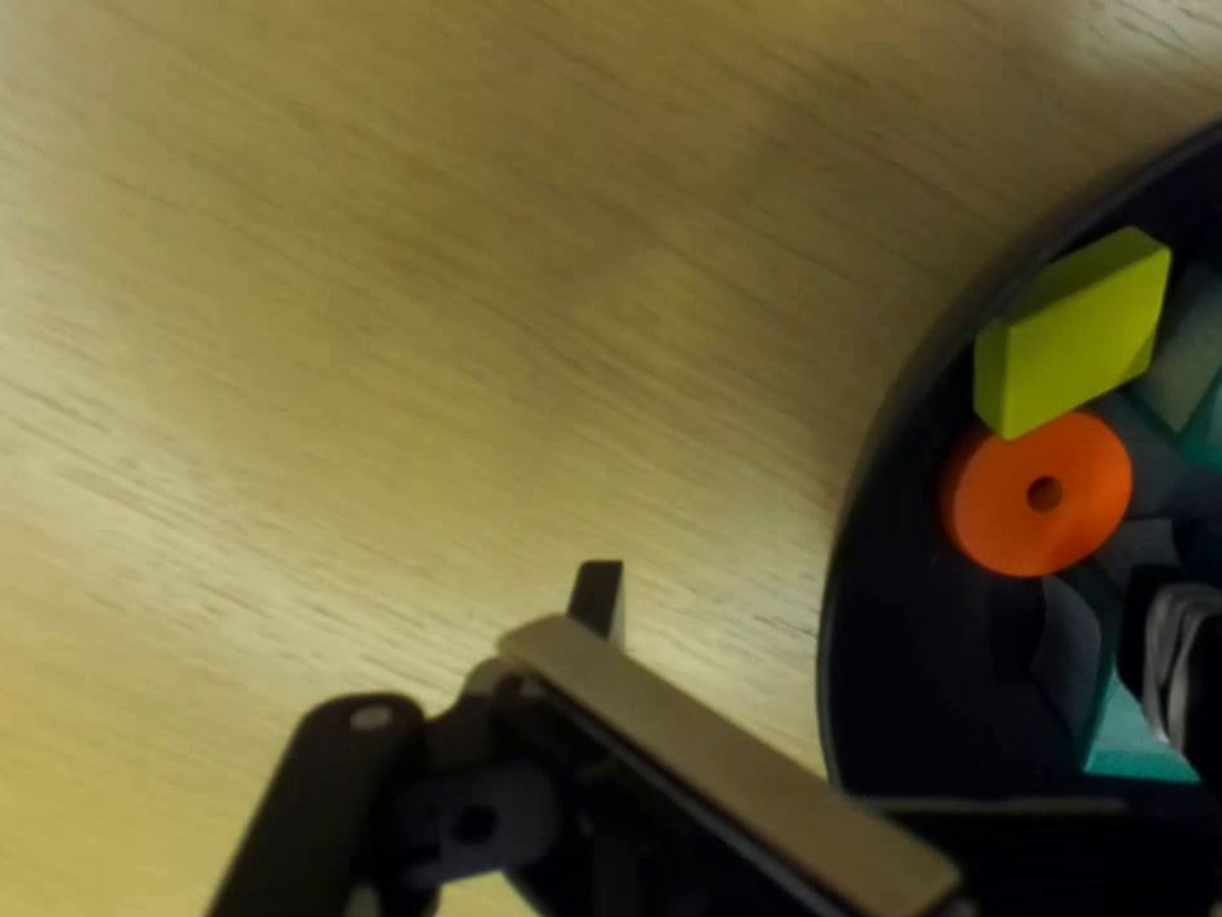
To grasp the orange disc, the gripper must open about 1.4 inches.
